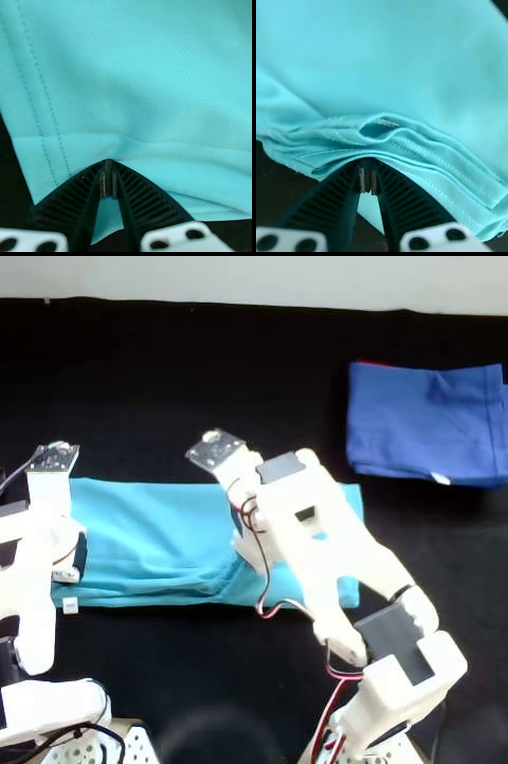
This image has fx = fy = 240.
pixel (5,11) depth (from camera): 10.0 cm.
3D distance between pixel (16,144) and the turquoise knit shirt near (166,89): 7.8 cm.
distance from camera to the turquoise knit shirt near (166,89): 11.3 cm.
